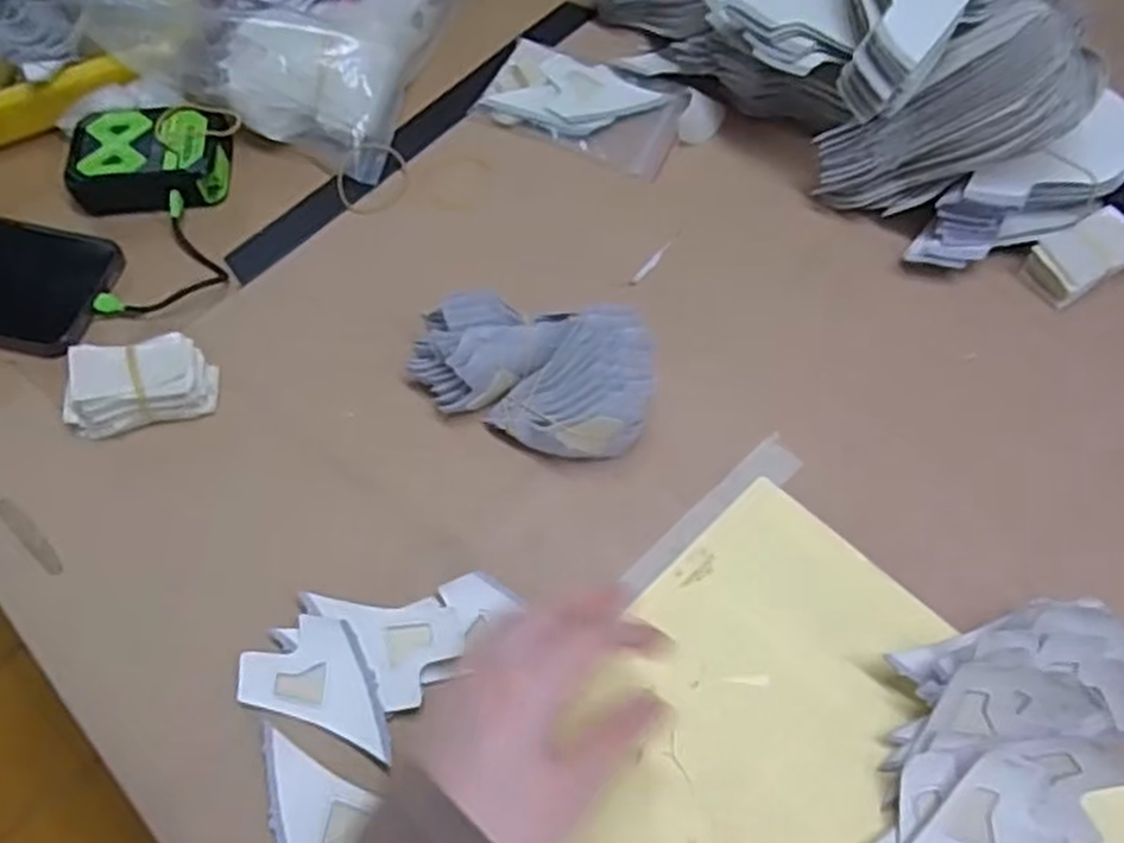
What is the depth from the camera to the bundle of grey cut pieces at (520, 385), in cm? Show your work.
Edges: (407, 363), (652, 389)
True size across the line of sight ~ 12.9 cm
Apparent size = sqrt((652 - 407)**2 + (389 - 363)**2) = 246 px
Focal length ~ 880 px
Distance = focal length * true size / apparent size = 880 * 12.9 / 246 = 46.1 cm
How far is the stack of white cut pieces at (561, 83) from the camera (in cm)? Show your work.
Edges: (509, 57), (659, 107)
True size across the line of sight ~ 10.4 cm
Apparent size = sqrt((659 - 509)**2 + (107 - 57)**2) = 158 px
Distance = focal length * true size / apparent size = 880 * 10.4 / 158 = 57.9 cm
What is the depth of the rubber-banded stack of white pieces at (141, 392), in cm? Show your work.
Edges: (63, 397), (219, 376)
True size across the line of sight ~ 8.4 cm
Apparent size = sqrt((219 - 63)**2 + (397 - 376)**2) = 157 px
Distance = focal length * true size / apparent size = 880 * 8.4 / 157 = 47.1 cm
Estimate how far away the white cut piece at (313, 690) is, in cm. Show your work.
Edges: (237, 667), (389, 732)
True size across the line of sight ~ 7.6 cm
Apparent size = sqrt((389 - 237)**2 + (732 - 667)**2) = 165 px
Distance = focal length * true size / apparent size = 880 * 7.6 / 165 = 40.5 cm
